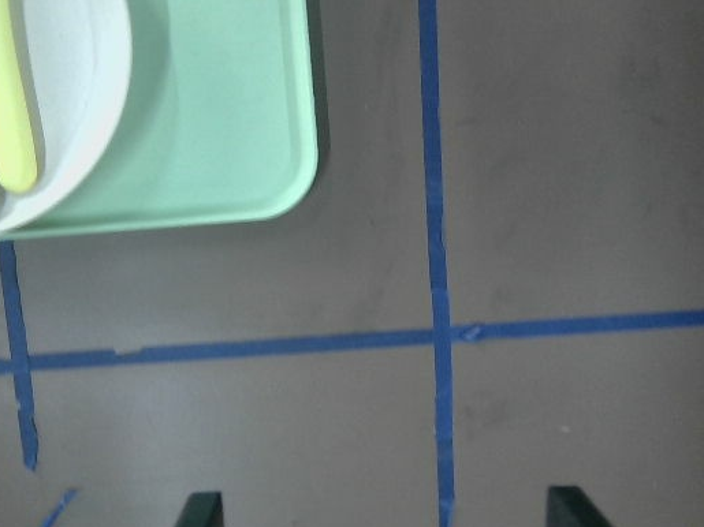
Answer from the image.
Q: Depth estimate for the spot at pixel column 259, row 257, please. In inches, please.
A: 14.1 in
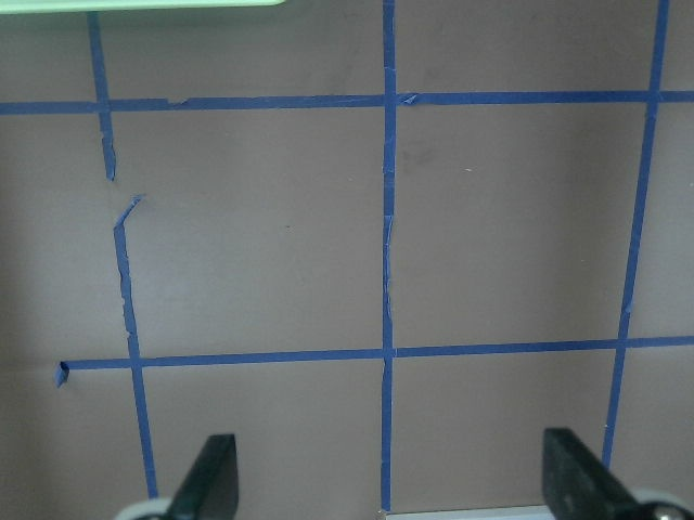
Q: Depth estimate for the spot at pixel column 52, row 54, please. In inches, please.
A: 16.1 in
